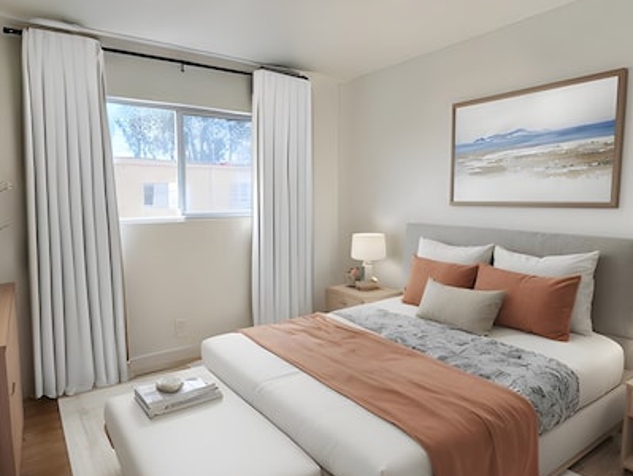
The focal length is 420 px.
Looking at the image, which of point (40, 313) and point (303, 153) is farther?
point (303, 153)

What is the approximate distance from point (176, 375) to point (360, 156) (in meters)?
2.83

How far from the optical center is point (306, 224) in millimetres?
3944

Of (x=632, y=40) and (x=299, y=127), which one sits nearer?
(x=632, y=40)

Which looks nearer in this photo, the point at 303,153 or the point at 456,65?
the point at 456,65

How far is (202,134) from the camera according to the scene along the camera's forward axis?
3483mm

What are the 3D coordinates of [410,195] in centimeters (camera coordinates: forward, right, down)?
(373, 81, -37)

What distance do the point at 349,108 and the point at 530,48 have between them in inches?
69.3

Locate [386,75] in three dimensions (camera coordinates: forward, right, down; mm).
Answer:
(3851, 617, -1480)

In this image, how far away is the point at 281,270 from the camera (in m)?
3.83

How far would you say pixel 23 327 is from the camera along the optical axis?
2730 mm

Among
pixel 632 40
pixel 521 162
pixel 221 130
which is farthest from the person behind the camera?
pixel 221 130

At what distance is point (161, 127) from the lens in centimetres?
328

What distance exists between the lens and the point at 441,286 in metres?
2.73

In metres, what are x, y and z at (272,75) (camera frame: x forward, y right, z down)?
(3.61, -0.40, -1.41)

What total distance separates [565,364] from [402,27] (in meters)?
2.32

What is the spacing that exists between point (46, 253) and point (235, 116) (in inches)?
72.8

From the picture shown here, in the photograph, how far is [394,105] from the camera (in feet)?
12.5

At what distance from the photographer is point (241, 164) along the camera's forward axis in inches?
147

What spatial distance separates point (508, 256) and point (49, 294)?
120 inches

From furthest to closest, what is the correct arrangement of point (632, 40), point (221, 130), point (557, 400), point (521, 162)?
point (221, 130) > point (521, 162) > point (632, 40) > point (557, 400)

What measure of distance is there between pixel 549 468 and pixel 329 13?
2.81m

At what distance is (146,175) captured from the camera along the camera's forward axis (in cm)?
324
